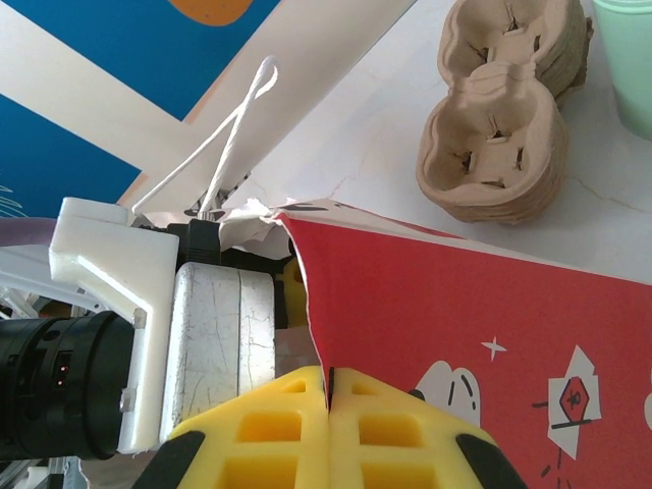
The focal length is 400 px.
Input: Say whether the spot at pixel (118, 227) sits closer to the lens than the spot at pixel (456, 272) does. Reply YES or NO.
Output: YES
Input: what depth is the bag @ (458, 306) at
I need it in centimetres.
Output: 13.5
Input: Where along the depth axis is the spot at pixel (364, 423), counting from the camera (centimetres)?
Output: 7.0
